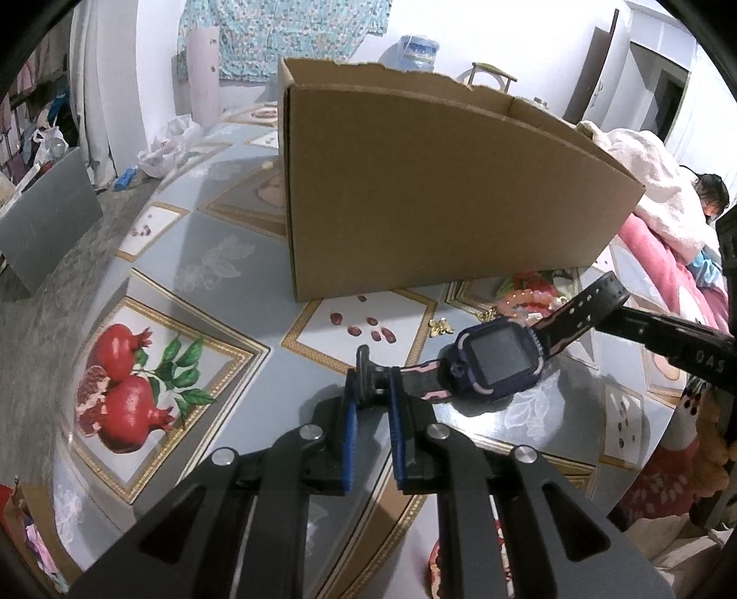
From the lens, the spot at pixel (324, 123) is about 81 millimeters away.
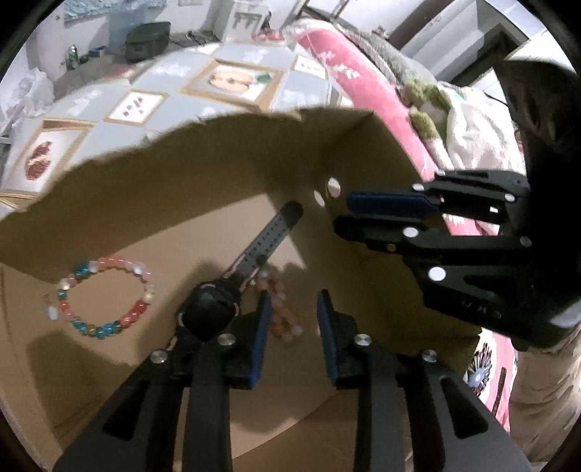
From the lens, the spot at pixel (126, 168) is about 83 millimeters away.
